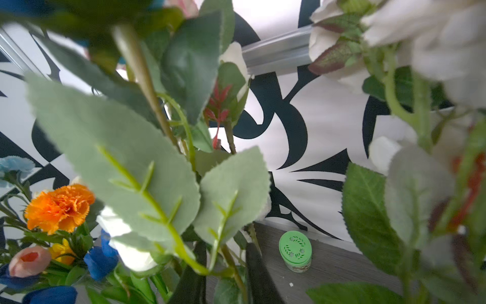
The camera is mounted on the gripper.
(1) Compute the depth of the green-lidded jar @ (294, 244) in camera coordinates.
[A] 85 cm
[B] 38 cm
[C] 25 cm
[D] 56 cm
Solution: B
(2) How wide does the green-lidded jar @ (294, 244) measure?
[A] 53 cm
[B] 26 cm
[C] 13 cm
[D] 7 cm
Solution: D
